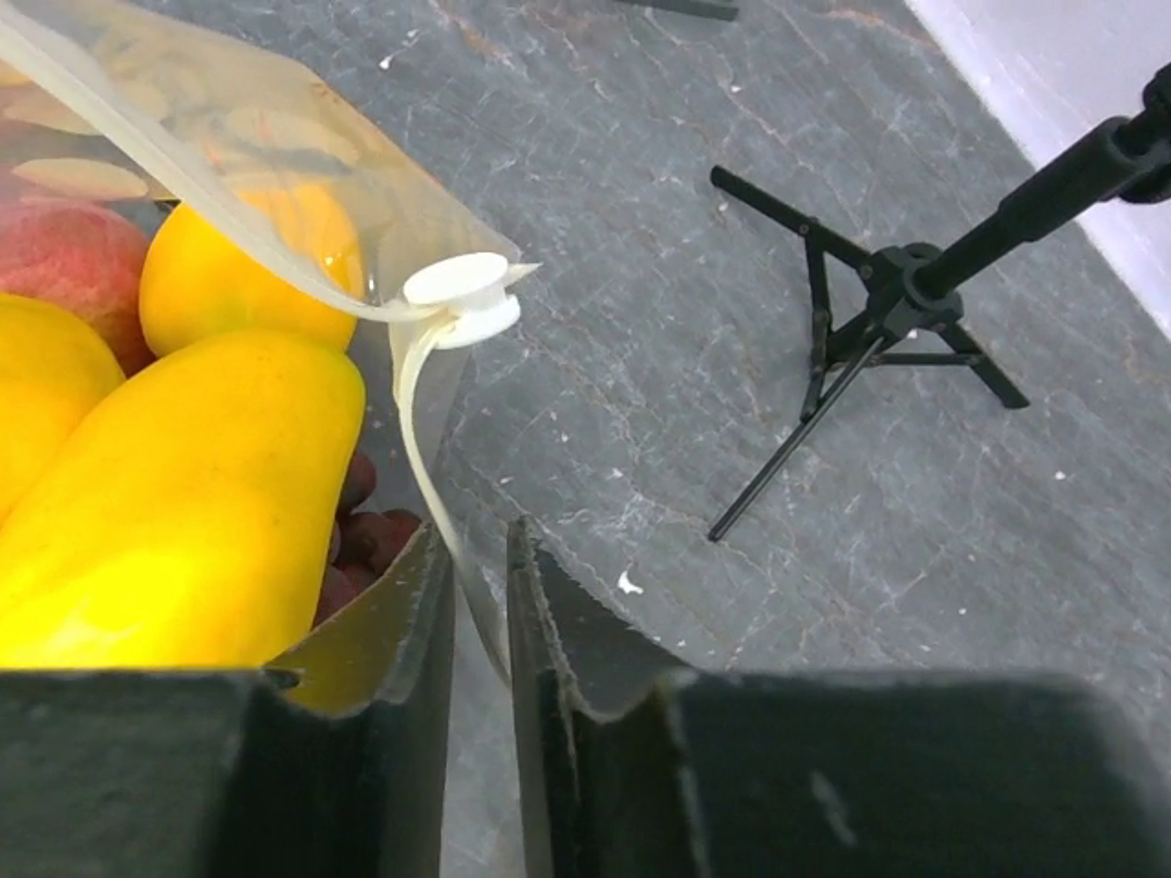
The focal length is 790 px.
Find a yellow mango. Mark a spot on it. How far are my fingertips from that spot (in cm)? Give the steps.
Where the fingertips would meet: pixel (479, 530), depth ≈ 15.0 cm
Yellow mango: pixel (154, 558), depth ≈ 13.2 cm
Forward = object depth − fingertip depth = 13.2 − 15.0 = -1.8 cm
Right of the fingertips ≈ -5.4 cm
Down from the fingertips ≈ 0.3 cm
Distance = √(forward² + right² + down²) = √((-1.8)² + (-5.4)² + 0.3²) = 5.7 cm
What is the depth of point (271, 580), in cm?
14.2
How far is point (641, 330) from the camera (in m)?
0.356
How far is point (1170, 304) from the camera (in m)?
0.435
